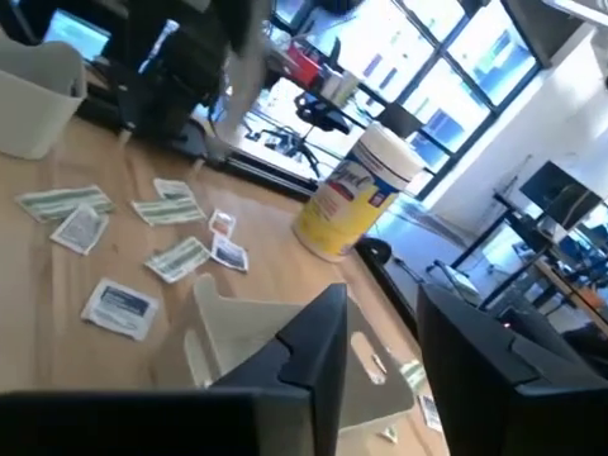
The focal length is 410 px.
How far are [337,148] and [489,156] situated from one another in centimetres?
189.6

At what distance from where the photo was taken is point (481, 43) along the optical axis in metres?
4.233

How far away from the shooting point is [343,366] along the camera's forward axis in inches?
3.61

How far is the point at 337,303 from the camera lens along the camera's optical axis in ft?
0.299

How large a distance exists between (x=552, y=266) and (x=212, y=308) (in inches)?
123.63

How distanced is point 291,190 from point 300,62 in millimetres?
1885

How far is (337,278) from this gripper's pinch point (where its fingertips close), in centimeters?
53.8

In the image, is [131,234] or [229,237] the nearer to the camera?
[131,234]

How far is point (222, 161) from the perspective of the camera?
66.9cm

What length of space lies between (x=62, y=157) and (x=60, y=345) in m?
0.240

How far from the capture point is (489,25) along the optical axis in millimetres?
4155

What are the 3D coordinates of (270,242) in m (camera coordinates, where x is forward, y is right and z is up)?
(0.596, -0.046, -0.021)

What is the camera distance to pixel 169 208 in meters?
0.511

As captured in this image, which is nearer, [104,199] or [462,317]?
[462,317]

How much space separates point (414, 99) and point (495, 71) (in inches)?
37.67

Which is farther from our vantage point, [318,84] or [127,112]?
[318,84]

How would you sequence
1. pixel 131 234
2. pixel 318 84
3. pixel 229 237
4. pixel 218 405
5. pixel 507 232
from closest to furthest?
pixel 218 405
pixel 131 234
pixel 229 237
pixel 318 84
pixel 507 232

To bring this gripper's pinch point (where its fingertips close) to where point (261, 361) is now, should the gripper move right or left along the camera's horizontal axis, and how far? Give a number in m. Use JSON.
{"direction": "left", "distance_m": 0.029}

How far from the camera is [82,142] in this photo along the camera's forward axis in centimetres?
50.9

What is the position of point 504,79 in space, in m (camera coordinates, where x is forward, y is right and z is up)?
(4.376, 2.243, 1.667)

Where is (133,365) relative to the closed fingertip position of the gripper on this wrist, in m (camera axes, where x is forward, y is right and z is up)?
(0.218, -0.150, -0.086)

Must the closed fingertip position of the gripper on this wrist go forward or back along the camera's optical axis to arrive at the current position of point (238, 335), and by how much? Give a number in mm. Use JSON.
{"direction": "forward", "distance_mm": 289}

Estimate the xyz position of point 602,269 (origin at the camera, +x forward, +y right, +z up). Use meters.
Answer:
(3.113, 2.437, -0.337)

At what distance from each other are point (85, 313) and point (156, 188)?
227 millimetres

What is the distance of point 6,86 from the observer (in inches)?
14.75

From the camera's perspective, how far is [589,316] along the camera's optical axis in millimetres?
2374

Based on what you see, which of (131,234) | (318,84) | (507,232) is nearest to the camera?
(131,234)
